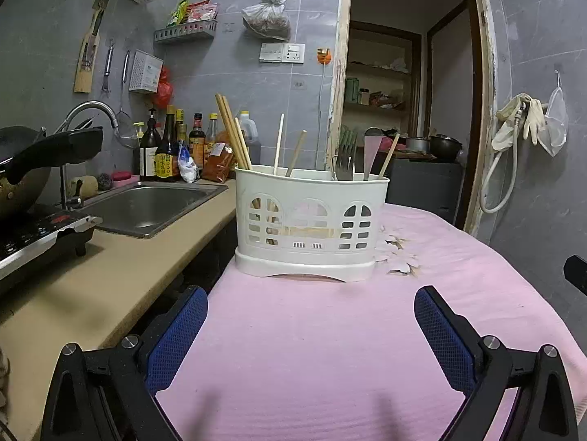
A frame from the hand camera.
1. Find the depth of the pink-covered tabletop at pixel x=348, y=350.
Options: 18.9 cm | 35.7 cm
18.9 cm
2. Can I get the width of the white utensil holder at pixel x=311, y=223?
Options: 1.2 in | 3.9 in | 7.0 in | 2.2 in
7.0 in
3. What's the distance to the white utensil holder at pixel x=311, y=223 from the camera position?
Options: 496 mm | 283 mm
283 mm
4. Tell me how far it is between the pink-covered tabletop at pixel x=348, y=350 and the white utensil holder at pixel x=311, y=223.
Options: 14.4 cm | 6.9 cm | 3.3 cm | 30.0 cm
14.4 cm
